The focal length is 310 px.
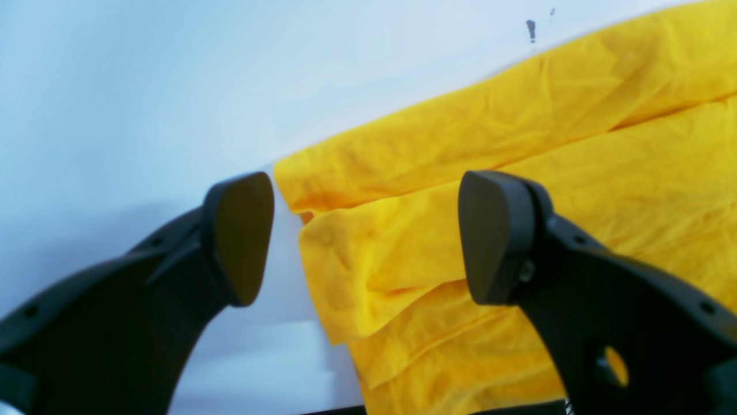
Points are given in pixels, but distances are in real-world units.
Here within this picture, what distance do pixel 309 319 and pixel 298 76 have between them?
149 mm

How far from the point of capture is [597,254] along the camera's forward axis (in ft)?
0.21

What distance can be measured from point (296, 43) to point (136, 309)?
0.509 ft

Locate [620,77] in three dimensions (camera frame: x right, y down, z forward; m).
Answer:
(0.118, -0.064, 0.148)

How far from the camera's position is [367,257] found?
16.2cm

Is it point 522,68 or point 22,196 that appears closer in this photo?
point 522,68

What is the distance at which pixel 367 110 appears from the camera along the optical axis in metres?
0.17

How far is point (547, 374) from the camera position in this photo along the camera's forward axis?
0.579 ft

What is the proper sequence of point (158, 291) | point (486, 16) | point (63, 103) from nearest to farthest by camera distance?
point (158, 291), point (486, 16), point (63, 103)

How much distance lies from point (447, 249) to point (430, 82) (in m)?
0.09

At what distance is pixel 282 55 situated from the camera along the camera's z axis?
0.17 m

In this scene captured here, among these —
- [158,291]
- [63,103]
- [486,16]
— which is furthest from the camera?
[63,103]

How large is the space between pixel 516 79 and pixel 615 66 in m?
0.05

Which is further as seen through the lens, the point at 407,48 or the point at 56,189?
the point at 56,189

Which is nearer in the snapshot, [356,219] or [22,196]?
[356,219]

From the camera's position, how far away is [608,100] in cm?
15.0

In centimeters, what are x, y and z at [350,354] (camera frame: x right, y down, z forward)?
(-1.6, 9.5, 20.6)

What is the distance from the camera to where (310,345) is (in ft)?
0.69

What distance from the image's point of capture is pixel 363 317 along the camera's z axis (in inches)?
6.04

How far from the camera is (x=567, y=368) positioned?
0.233 feet

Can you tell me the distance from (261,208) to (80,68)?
0.649 feet

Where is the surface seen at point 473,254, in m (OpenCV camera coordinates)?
(0.029, 0.013, 0.090)

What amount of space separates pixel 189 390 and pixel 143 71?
0.23m
